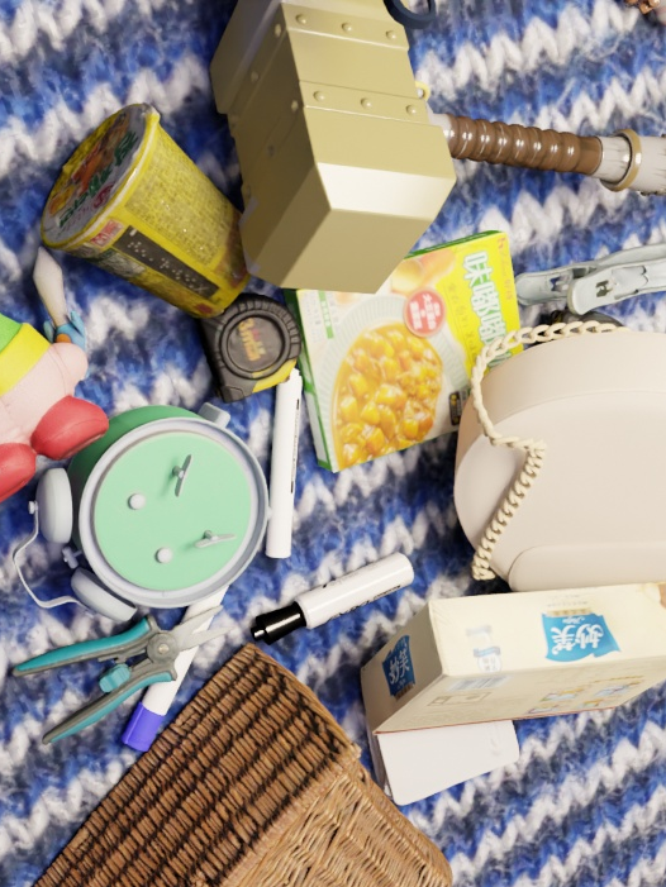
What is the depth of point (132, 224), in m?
0.646
